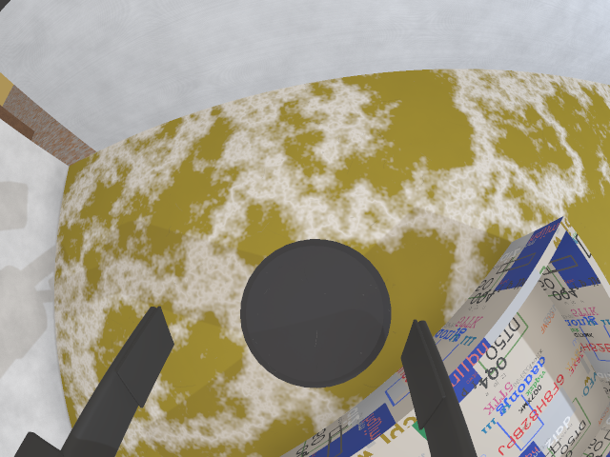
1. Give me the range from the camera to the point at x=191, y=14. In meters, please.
0.234
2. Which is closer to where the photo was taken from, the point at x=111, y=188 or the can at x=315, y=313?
can at x=315, y=313
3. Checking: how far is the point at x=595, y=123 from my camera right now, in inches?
9.7
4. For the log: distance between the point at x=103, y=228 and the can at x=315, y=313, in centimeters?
30.4
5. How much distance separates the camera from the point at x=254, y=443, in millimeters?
197
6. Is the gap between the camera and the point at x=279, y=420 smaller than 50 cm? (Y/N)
Y
